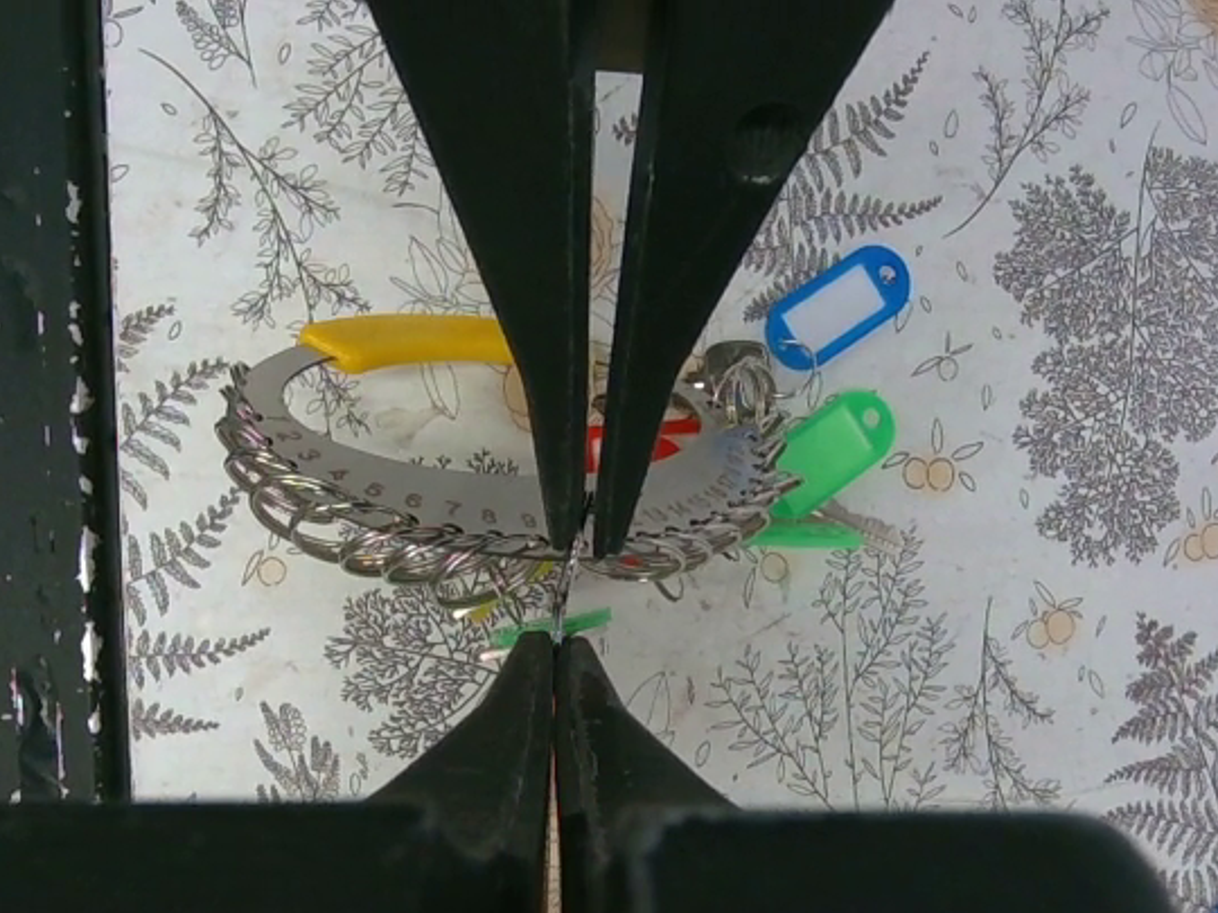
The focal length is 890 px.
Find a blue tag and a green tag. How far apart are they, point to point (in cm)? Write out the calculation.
Blue tag: pixel (860, 294), depth ≈ 25.4 cm
Green tag: pixel (846, 436), depth ≈ 24.6 cm
Offset in the image plane ≈ 4.3 cm
Depth offset = 25.4 - 24.6 = 0.8 cm
Straight-line distance = sqrt(offset in the image plane^2 + depth offset^2) = sqrt(4.3^2 + 0.8^2) = 4.4 cm
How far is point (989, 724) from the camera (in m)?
0.264
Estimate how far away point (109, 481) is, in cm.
22.8
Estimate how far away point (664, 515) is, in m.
0.184
